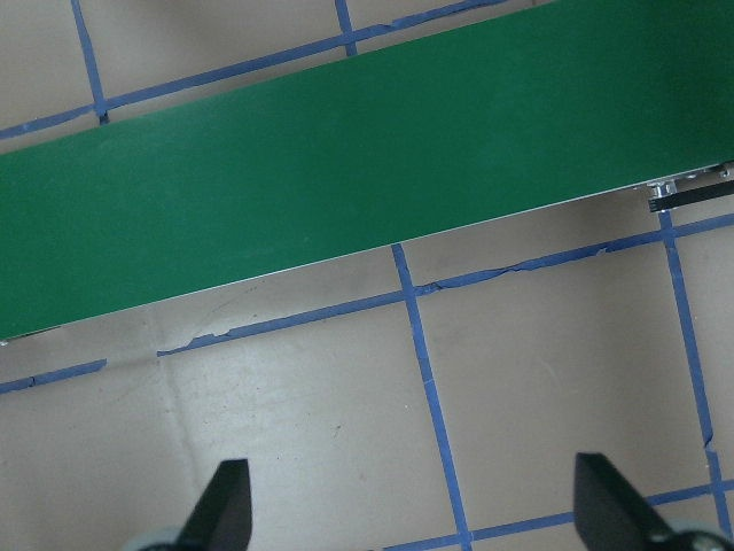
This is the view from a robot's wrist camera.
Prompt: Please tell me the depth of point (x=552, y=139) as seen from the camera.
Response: Its depth is about 40.7 cm.

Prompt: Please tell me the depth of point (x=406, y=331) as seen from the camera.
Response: Its depth is about 50.1 cm.

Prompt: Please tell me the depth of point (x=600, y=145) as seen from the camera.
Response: Its depth is about 40.5 cm.

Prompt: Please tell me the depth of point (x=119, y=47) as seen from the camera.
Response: Its depth is about 50.0 cm.

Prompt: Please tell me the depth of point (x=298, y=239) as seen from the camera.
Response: Its depth is about 42.4 cm.

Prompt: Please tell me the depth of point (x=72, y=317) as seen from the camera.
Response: Its depth is about 44.4 cm.

